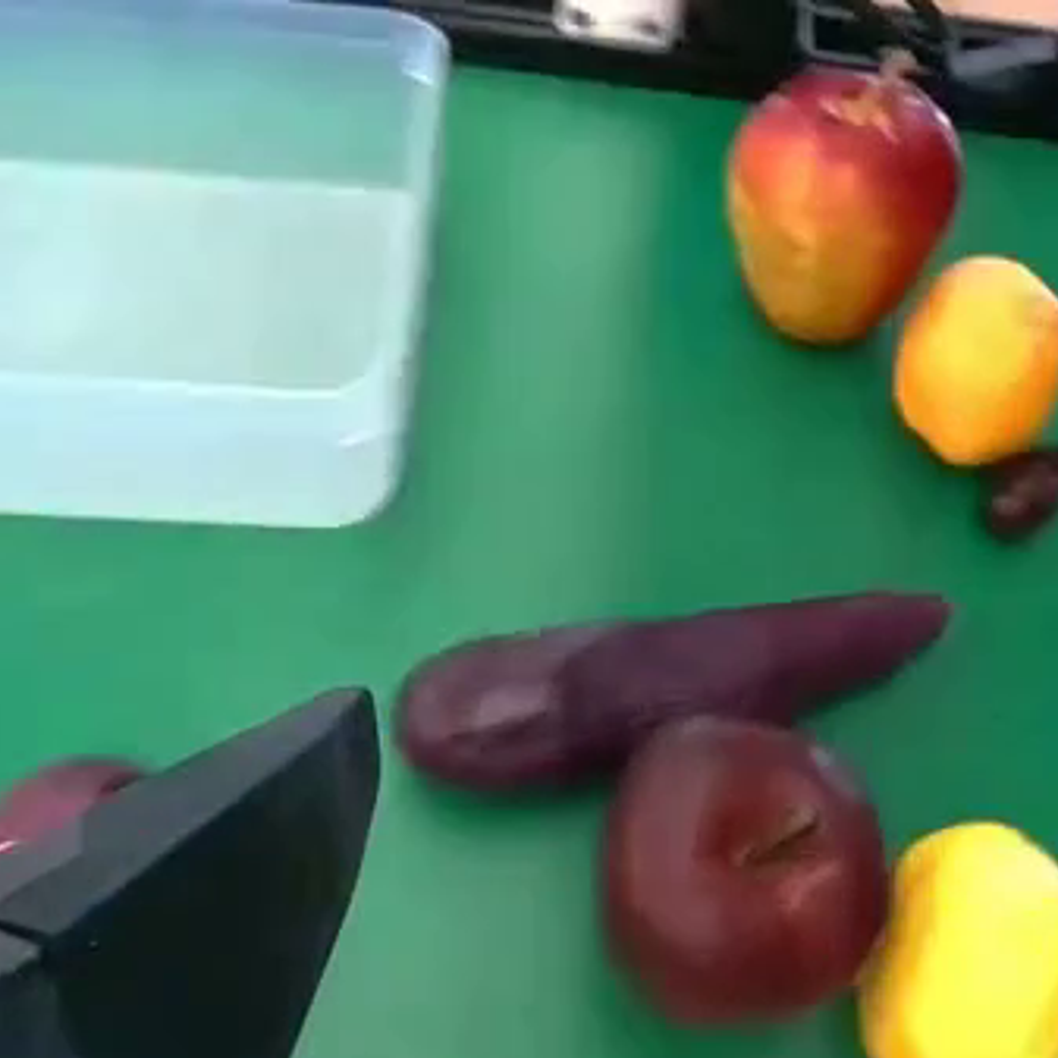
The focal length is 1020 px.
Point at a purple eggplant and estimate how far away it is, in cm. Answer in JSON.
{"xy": [673, 679], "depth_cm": 25.9}
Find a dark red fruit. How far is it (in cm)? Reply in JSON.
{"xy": [733, 864], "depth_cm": 20.3}
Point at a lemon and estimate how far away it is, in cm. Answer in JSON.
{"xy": [971, 962], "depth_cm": 22.5}
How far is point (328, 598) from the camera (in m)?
0.302
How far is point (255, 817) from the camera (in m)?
0.079
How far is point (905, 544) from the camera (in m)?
0.336
